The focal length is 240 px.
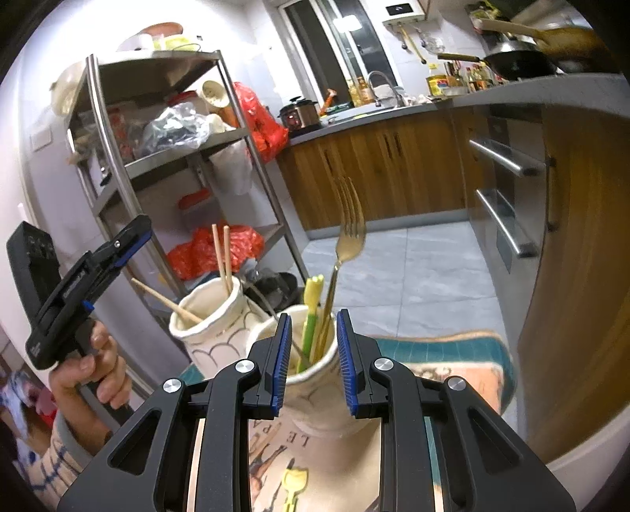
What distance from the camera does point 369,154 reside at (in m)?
1.377

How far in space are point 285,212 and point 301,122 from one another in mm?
663

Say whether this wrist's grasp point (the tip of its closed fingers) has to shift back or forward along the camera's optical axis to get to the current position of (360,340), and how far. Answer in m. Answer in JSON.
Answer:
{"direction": "back", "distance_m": 0.031}

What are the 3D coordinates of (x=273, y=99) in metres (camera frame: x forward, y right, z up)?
(1.637, -0.343, 1.314)

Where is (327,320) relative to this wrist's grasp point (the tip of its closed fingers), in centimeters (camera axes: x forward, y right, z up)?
(5.8, 0.8, -1.1)

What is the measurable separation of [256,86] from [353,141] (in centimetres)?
91.2

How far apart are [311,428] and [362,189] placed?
1510 millimetres

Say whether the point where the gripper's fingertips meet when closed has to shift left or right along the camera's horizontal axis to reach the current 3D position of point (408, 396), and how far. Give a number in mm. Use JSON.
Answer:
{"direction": "right", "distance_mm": 28}

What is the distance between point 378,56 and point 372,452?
233.6 centimetres

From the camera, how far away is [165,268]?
52.4 centimetres

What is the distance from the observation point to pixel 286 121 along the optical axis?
151.1 centimetres

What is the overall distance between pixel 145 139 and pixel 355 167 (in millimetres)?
1237

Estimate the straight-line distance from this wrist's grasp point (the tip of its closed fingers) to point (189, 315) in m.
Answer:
0.153

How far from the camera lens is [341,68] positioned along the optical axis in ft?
5.300

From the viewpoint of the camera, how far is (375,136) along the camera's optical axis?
4.258 ft

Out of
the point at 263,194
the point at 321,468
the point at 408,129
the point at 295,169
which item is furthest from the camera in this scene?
the point at 295,169

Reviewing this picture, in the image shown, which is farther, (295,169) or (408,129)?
(295,169)

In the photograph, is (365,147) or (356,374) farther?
(365,147)

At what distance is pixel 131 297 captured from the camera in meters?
0.709

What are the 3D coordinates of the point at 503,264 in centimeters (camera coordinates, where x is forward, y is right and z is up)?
(69.0, 68.5, -1.4)

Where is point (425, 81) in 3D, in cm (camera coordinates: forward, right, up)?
(133.3, 83.6, 136.3)

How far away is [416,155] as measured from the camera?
127.4cm

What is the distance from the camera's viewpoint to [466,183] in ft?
4.003

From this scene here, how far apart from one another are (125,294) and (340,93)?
2.122 meters

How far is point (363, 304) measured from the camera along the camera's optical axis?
1.117 m

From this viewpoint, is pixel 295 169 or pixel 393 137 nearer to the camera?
pixel 393 137

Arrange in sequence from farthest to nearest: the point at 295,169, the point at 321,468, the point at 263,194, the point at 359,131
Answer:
the point at 295,169
the point at 263,194
the point at 359,131
the point at 321,468
